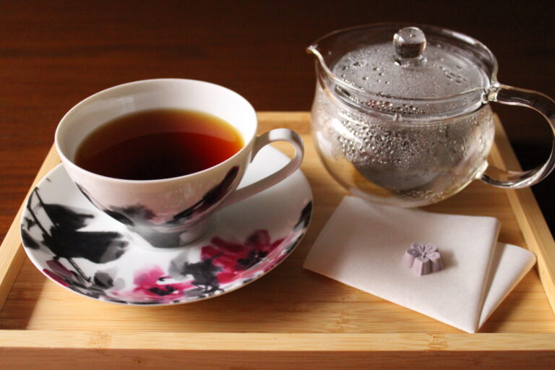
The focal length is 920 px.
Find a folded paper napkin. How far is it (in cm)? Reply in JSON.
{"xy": [434, 294], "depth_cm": 44.7}
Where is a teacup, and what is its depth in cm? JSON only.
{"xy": [178, 194], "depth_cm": 42.5}
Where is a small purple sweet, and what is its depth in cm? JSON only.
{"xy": [422, 259], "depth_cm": 45.6}
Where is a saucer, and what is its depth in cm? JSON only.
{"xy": [170, 269], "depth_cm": 45.0}
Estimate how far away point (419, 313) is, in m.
0.442
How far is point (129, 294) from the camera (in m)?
0.432
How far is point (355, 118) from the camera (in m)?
0.475
